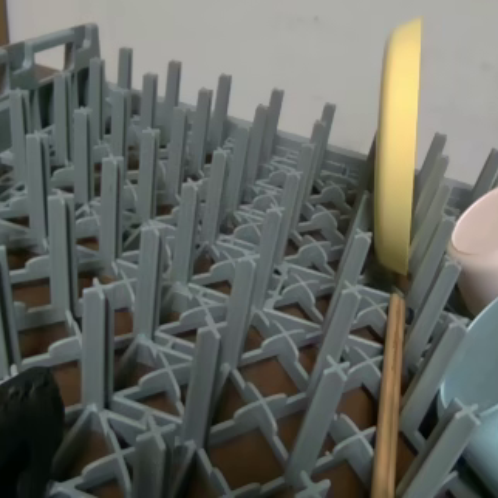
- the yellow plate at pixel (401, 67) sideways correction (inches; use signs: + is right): 2.8
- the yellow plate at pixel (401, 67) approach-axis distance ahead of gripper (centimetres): 22.8
